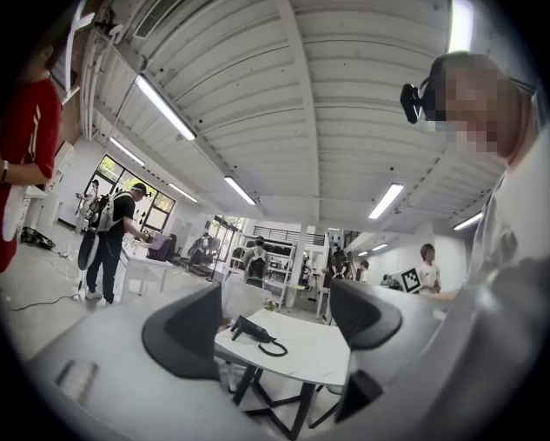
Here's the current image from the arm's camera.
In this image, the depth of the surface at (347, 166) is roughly 195.4 cm.
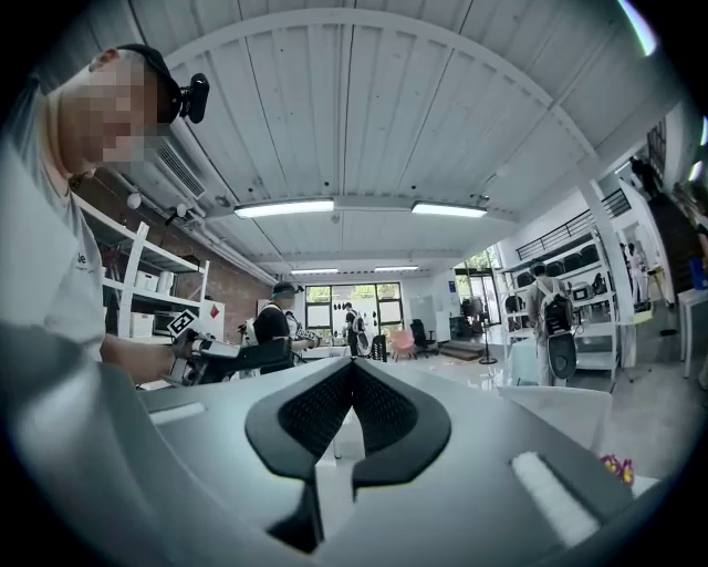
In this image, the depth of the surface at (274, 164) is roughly 156.5 cm.
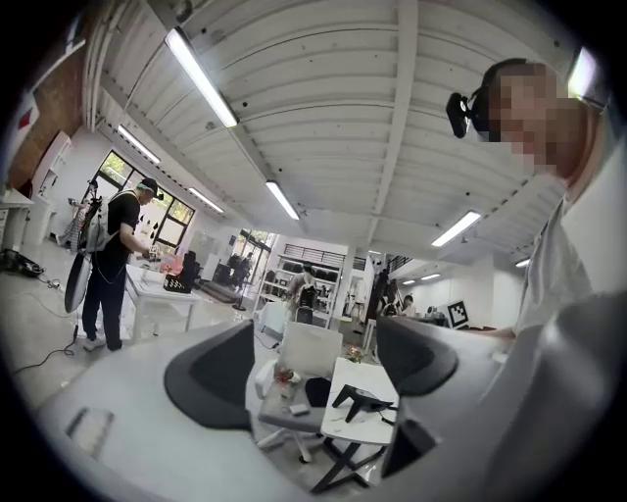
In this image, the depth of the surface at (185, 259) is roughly 371.7 cm.
